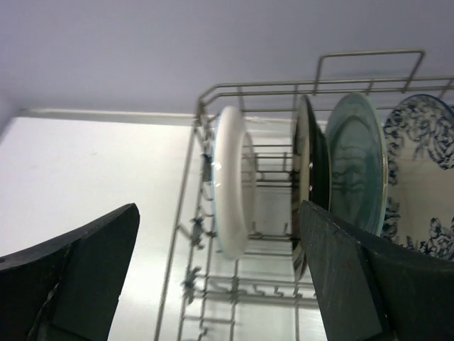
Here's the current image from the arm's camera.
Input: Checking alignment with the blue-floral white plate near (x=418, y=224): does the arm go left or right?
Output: right
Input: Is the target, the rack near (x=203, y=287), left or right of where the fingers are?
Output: left
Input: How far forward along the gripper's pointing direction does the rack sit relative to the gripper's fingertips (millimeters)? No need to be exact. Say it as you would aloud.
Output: sixty-four millimetres
